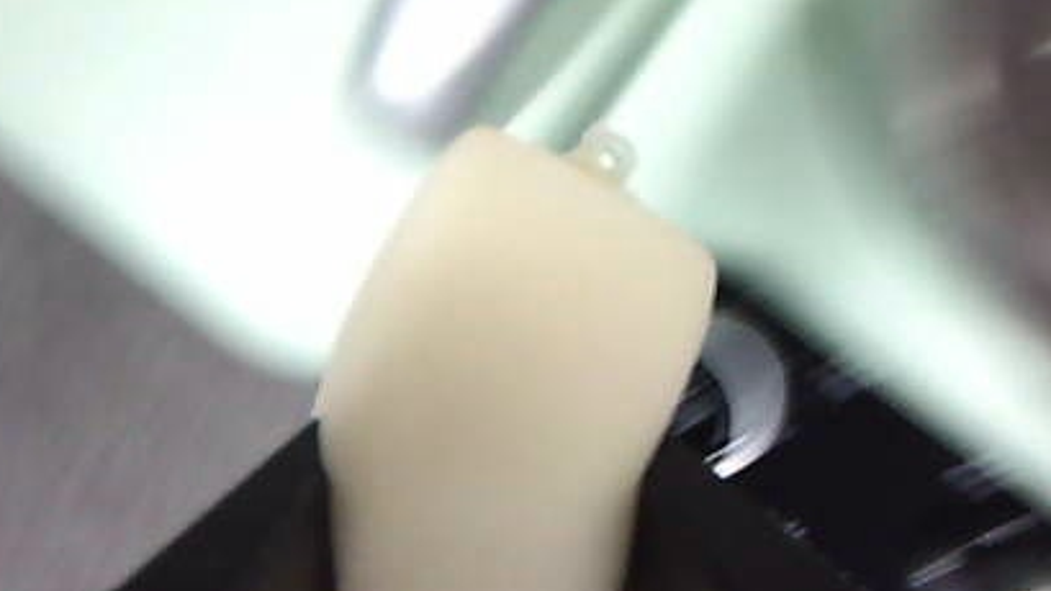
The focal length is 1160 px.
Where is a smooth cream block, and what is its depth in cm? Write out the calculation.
Pixel: (525, 325)
Opposite edges: (328, 373), (638, 474)
Size in pixels = √((638 - 328)² + (474 - 373)²) = 326 px
True size ≈ 3.0 cm
Distance = focal length · true size / size in pixels = 1160 · 3.0 / 326 = 10.7 cm
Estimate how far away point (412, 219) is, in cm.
11.3
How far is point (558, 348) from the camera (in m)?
0.106
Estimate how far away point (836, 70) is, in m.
0.230
